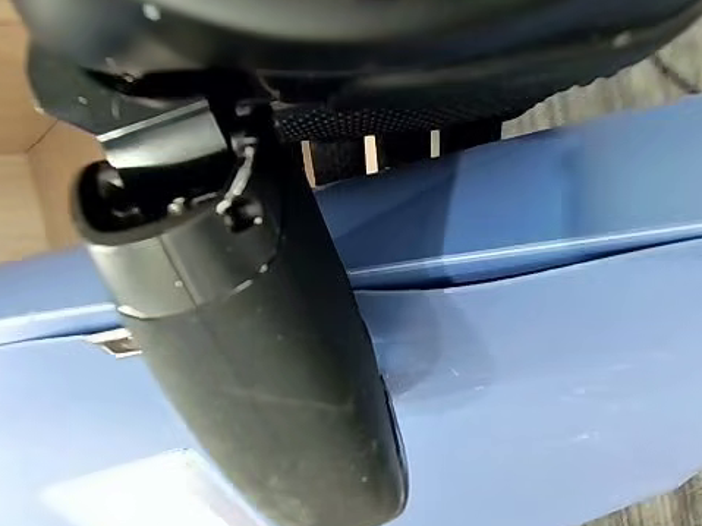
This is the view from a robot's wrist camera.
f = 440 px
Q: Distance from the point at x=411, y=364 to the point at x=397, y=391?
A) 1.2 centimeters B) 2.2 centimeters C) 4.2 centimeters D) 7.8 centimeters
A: A
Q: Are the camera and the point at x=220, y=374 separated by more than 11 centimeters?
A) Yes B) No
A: B
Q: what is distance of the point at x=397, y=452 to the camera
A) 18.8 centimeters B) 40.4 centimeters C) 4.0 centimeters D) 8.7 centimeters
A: D
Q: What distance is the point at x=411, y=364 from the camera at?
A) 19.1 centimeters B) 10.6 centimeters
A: B
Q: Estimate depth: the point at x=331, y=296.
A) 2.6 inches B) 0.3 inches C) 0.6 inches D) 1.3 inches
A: A
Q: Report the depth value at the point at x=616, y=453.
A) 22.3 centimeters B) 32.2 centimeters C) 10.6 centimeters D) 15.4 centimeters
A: D
